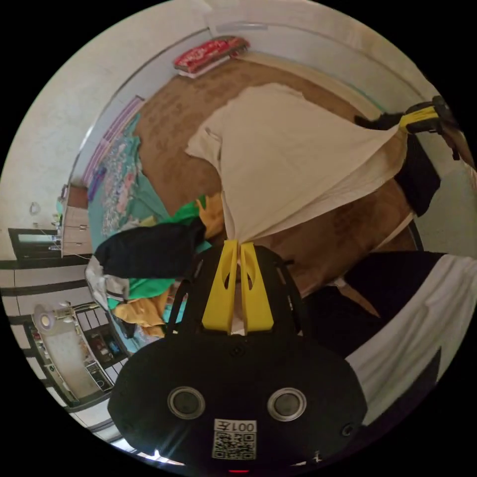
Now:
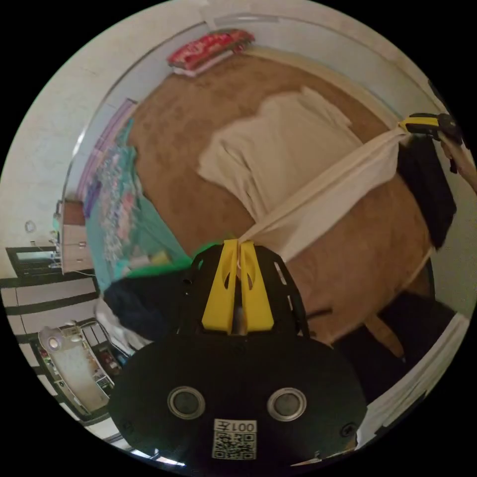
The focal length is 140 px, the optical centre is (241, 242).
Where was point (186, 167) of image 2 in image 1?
[177, 149]
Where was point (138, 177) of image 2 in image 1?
[140, 160]
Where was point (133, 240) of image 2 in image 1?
[129, 211]
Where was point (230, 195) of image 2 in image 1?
[208, 166]
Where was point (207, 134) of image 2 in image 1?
[196, 123]
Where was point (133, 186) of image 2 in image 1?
[134, 167]
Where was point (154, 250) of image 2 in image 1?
[144, 216]
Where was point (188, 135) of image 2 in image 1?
[182, 125]
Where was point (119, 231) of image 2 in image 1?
[118, 206]
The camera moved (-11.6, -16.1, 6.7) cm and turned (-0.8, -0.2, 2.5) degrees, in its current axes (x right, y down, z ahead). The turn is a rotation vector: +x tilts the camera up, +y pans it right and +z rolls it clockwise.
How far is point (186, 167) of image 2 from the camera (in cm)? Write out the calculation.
Same point in image 1: (177, 149)
Lens distortion: too large to triangulate
Estimated depth: about 51.3 cm
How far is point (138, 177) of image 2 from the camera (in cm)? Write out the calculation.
Same point in image 1: (140, 160)
Lens distortion: too large to triangulate
Estimated depth: about 61.1 cm
